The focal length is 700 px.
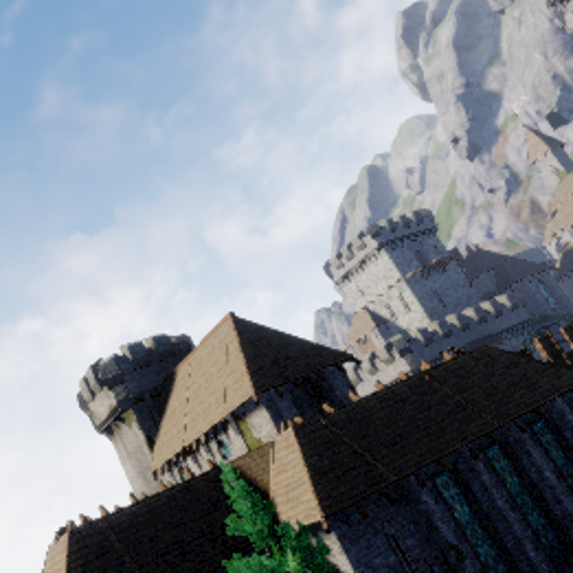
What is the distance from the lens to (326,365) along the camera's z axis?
39.4 meters

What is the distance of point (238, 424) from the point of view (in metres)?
39.0

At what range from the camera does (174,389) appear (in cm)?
4788

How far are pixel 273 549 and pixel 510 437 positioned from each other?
44.8ft

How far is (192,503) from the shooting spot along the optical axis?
88.5ft

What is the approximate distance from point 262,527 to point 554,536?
48.9ft

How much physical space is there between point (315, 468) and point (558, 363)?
54.7 feet

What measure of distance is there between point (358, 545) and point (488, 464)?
7.04m

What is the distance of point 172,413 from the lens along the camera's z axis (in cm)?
4692

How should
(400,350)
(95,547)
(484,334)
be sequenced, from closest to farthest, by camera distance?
(95,547) < (400,350) < (484,334)

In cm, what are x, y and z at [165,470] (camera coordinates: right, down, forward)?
(-812, 1203, 4533)

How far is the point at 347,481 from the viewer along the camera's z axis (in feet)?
85.8

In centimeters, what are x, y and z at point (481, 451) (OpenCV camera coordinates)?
(706, 636, 2979)

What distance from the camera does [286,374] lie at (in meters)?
38.2

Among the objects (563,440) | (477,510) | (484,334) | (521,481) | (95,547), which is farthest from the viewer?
(484,334)

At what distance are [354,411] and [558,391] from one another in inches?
366

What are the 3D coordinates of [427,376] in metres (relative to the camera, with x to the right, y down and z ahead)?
(5.58, 3.87, 32.58)

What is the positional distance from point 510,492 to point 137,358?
2811 cm

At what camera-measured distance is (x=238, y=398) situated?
124 feet

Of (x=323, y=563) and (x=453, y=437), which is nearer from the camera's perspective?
(x=323, y=563)

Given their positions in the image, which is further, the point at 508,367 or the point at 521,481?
the point at 508,367

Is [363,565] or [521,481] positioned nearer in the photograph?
[363,565]

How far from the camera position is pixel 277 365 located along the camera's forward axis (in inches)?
1525
